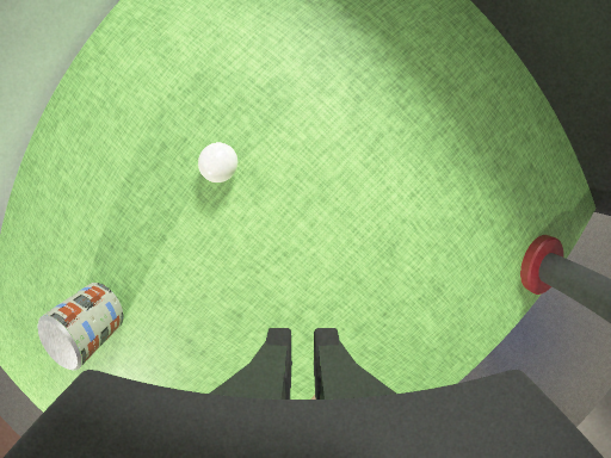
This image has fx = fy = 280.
**Question:** Quick sanity check: is the can closer than 20 cm to the end effector tips? Answer yes or no.
**Answer:** no

**Question:** Looking down the gripper's axis, how far ahead of the tips is the ball in cm?
**Answer:** 16.6 cm

**Question:** how far from the spot at pixel (153,82) are the gripper tips right now
Answer in cm.
**Answer:** 31.7 cm

**Question:** Is 20 cm more than the distance from the fingertips to the spot at pixel (520,20)? Answer yes or no.
**Answer:** no

**Question:** If you want to line up with the ball, is it a left or a right move?
**Answer:** left

**Question:** How far do I need to slide sideways to line up with the spot at pixel (338,29) in cm?
**Answer:** right by 3.9 cm

**Question:** Up or down in the image to point at the spot at pixel (338,29)?
**Answer:** up

